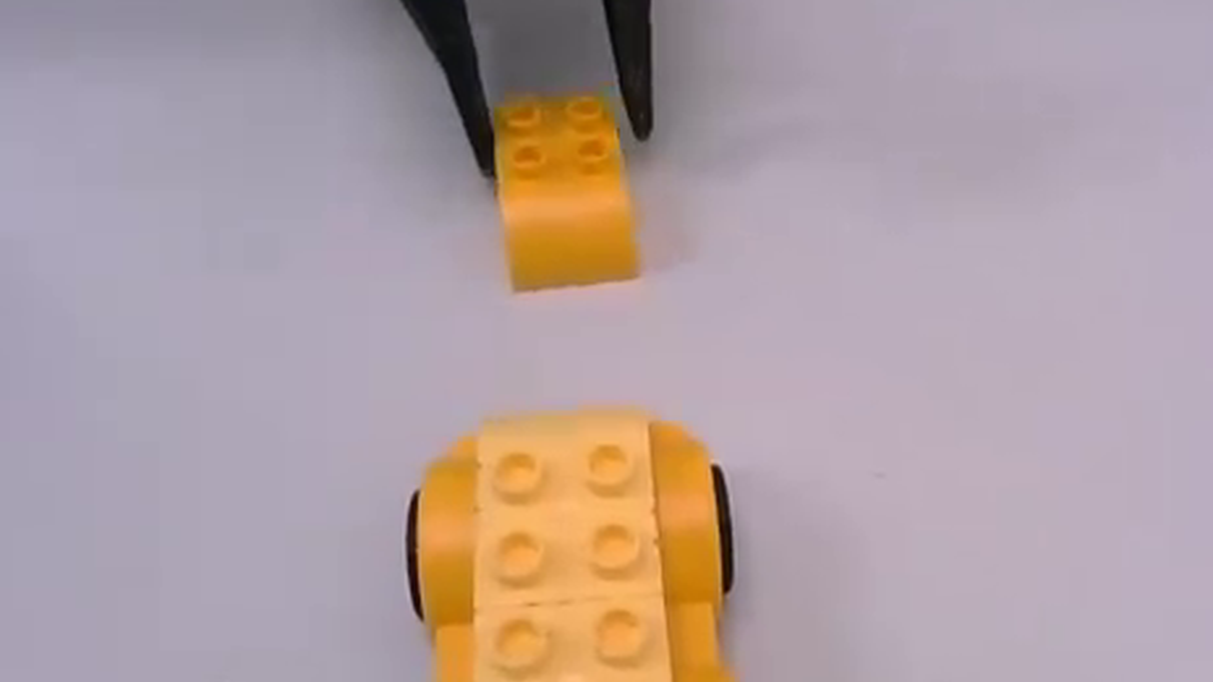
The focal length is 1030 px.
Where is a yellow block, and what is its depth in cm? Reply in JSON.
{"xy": [565, 202], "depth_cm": 24.9}
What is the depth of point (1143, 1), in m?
0.358
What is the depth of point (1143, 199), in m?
0.297
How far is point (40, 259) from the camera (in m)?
0.258
